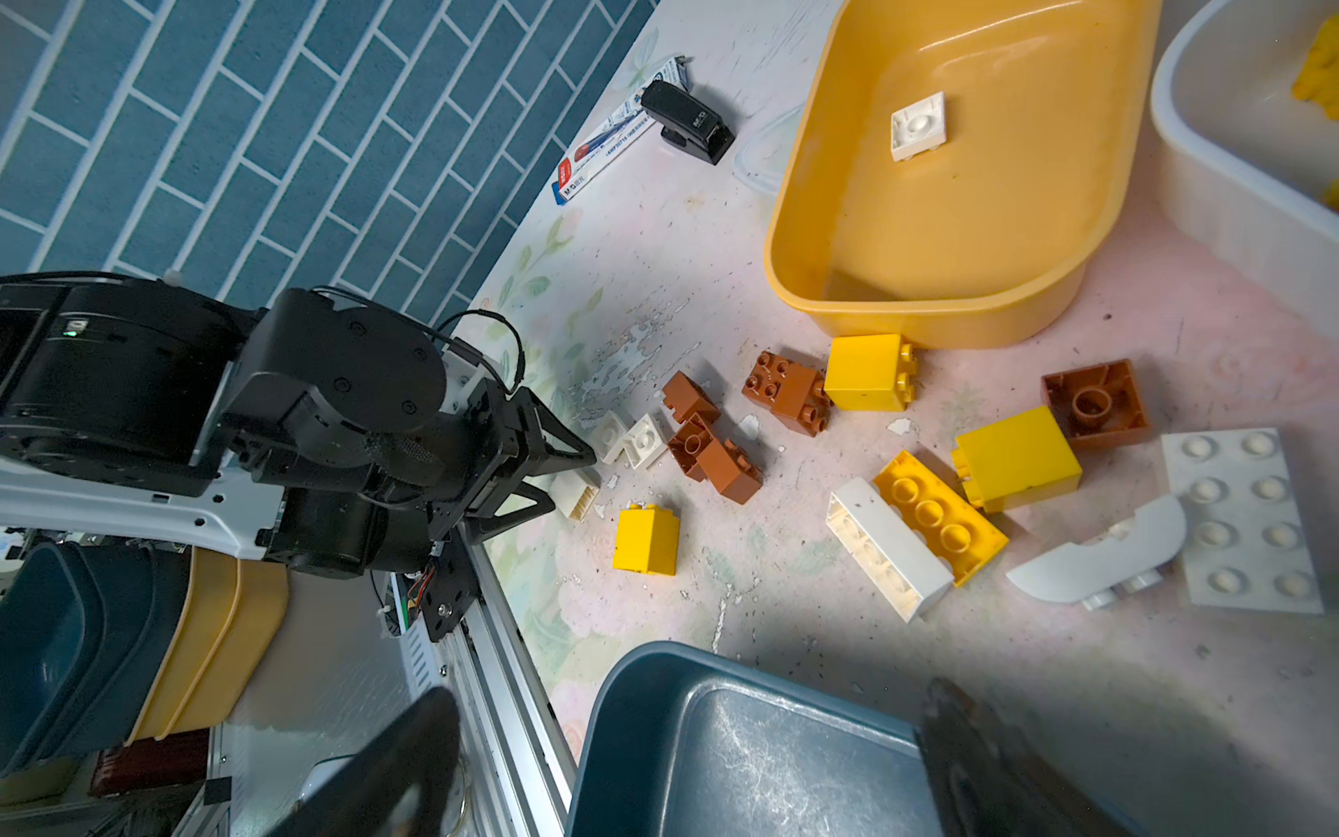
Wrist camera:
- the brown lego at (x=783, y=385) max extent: 2.2 in
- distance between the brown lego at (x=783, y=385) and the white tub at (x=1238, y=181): 7.5 in
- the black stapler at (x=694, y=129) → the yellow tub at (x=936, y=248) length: 9.7 in
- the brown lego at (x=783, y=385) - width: 1.3 in
